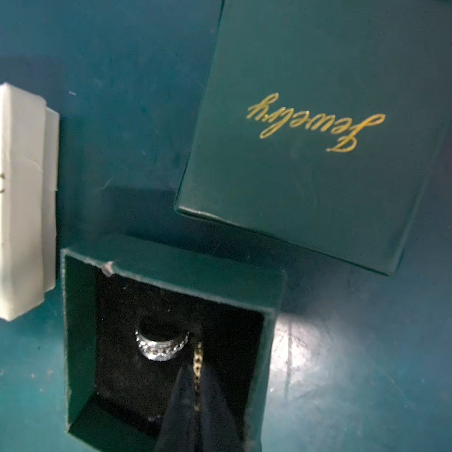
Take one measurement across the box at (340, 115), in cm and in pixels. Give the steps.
Actual span: about 8.1 cm
Edge pixels: (209, 76), (441, 145)
Span in pixels = sqrt((441 - 209)^2 + (145 - 76)^2) = 242 px
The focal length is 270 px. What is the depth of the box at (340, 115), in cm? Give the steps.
Distance from the camera = focal length * actual span / span in pixels = 270 * 8.1 / 242 = 9.0 cm
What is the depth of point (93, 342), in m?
0.12
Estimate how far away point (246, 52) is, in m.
0.10
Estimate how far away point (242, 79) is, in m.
0.10
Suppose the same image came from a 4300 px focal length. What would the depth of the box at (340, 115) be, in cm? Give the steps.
Distance from the camera = focal length * actual span / span in pixels = 4300 * 8.1 / 242 = 143.9 cm
